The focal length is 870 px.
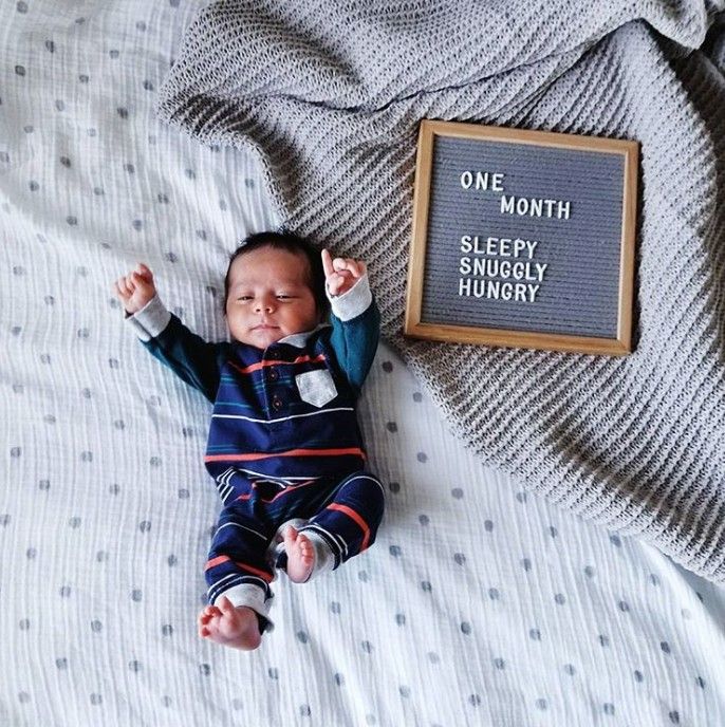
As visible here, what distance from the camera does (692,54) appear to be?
1244 mm

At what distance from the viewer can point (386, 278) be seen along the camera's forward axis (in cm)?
118

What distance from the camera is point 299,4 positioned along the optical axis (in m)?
1.22

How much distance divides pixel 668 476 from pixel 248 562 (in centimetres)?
55

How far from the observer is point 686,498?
1.11 metres

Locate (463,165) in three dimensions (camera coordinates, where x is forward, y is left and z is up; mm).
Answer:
(1193, -139, 273)

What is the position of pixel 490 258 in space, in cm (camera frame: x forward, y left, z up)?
(118, -17, 14)

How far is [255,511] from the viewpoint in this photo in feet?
3.43

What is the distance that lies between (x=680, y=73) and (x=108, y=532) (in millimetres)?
1001

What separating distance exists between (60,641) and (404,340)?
56 centimetres

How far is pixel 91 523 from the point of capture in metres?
1.05

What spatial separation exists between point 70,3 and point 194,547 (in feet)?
2.59

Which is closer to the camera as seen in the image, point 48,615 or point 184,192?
point 48,615

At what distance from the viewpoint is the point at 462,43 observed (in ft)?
3.83

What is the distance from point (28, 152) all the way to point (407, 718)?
0.88 meters

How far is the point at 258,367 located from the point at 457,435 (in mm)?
270

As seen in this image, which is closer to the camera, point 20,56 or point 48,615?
point 48,615

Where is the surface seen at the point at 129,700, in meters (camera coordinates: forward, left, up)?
(1.00, 0.27, -0.39)

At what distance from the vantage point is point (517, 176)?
3.92ft

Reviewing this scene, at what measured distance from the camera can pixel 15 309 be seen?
3.70 feet
